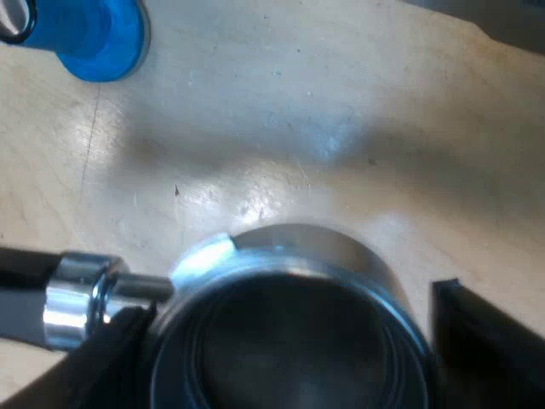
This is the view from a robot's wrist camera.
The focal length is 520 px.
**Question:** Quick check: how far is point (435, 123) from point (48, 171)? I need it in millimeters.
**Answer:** Looks like 203 mm.

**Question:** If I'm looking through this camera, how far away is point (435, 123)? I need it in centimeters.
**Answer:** 23.3 cm or so.

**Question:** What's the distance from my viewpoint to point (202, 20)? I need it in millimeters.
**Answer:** Point (202, 20) sits about 248 mm away.

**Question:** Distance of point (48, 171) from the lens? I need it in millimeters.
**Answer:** Approximately 285 mm.

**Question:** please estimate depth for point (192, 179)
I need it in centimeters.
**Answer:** Estimated at 26.6 cm.

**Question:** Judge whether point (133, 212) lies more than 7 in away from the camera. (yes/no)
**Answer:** yes

